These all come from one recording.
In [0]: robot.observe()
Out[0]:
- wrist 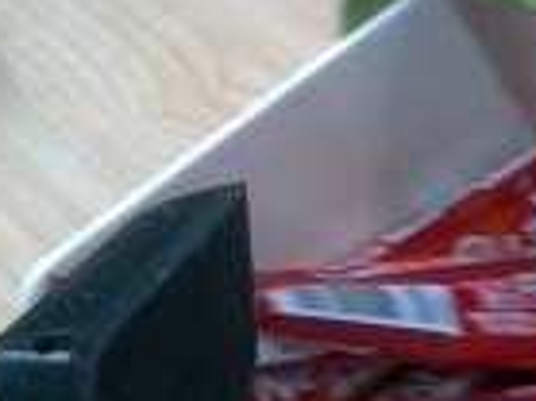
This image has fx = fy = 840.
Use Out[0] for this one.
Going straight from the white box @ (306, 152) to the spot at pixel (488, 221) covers 52 millimetres.
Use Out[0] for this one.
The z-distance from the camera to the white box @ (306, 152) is 176 millimetres.
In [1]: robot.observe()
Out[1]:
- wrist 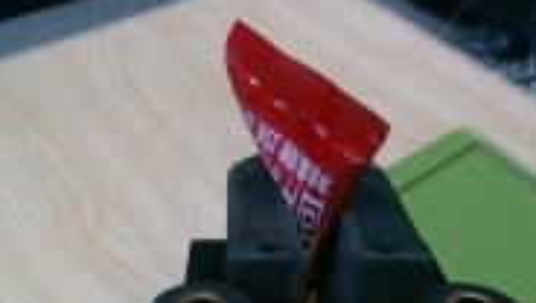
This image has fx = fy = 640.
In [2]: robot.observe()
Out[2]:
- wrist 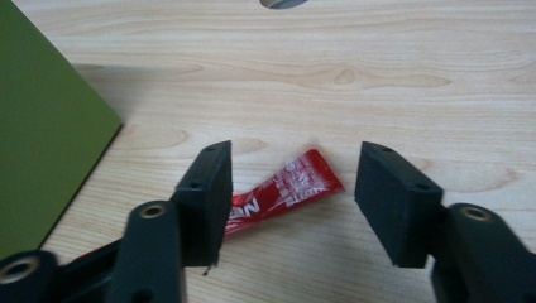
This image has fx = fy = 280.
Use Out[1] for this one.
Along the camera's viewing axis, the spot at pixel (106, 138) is 441 millimetres out.
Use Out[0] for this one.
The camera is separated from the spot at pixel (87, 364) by 67 millimetres.
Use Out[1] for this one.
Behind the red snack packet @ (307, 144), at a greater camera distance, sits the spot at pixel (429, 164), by 166 millimetres.
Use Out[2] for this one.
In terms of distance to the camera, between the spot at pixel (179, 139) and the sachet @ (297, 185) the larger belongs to the spot at pixel (179, 139).
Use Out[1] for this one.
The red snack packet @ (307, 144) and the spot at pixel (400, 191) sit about 163 millimetres from each other.
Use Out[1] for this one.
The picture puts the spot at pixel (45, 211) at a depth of 385 millimetres.
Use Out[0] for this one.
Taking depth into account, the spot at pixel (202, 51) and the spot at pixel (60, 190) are 83 millimetres apart.
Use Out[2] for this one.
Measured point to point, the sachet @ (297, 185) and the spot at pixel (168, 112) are 109 millimetres apart.
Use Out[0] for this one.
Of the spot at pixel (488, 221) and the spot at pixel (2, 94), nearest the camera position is the spot at pixel (488, 221).
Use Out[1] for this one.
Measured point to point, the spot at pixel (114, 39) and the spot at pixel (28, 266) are 244 millimetres apart.
